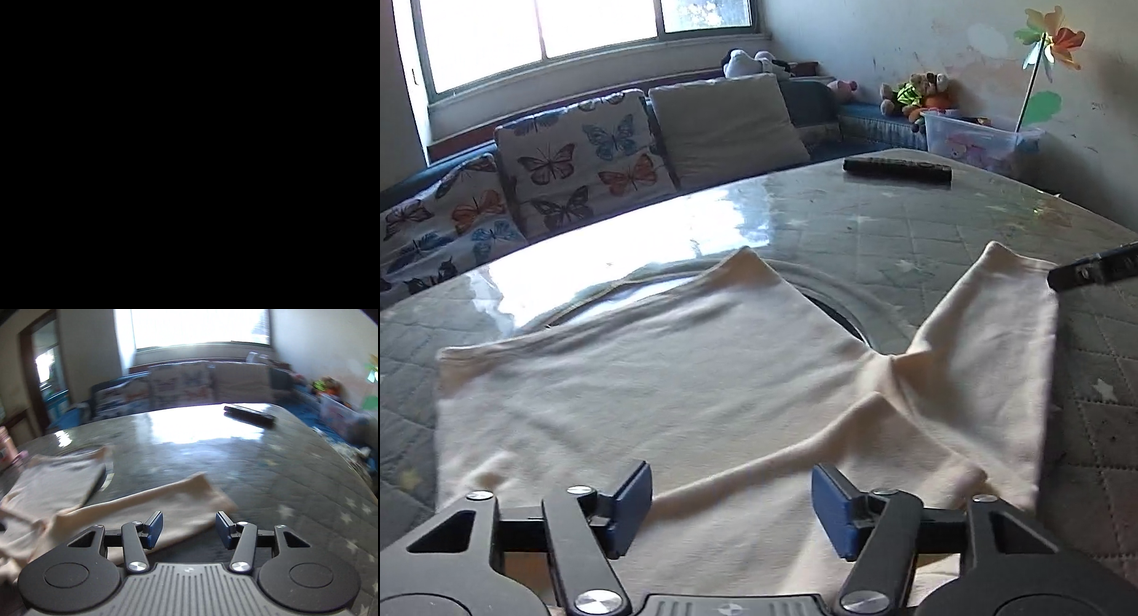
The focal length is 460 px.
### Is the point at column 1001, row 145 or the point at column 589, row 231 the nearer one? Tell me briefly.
It's the point at column 589, row 231.

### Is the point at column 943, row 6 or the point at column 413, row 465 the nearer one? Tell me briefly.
It's the point at column 413, row 465.

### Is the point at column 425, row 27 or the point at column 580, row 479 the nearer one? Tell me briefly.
It's the point at column 580, row 479.

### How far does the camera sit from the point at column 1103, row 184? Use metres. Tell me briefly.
It's roughly 1.25 m from the lens.

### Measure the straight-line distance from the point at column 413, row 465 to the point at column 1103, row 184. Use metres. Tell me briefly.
Estimated: 1.88 m.

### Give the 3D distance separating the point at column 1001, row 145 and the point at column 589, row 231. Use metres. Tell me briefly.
~1.45 m

